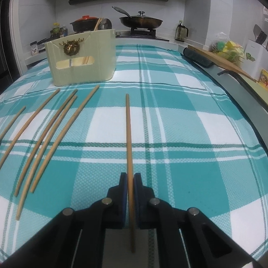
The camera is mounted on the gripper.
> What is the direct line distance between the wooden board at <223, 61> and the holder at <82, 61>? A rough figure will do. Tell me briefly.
roughly 19 in
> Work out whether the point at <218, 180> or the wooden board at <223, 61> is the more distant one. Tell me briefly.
It would be the wooden board at <223, 61>.
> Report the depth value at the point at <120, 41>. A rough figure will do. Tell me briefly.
The depth is 23 in.
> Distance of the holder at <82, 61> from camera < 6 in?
No.
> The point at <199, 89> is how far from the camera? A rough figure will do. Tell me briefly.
11 in or so.
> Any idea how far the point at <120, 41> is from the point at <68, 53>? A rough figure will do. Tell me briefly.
~20 in
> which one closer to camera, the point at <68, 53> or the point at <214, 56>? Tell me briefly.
The point at <68, 53> is closest.
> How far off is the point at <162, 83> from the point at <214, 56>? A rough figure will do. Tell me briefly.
12 in
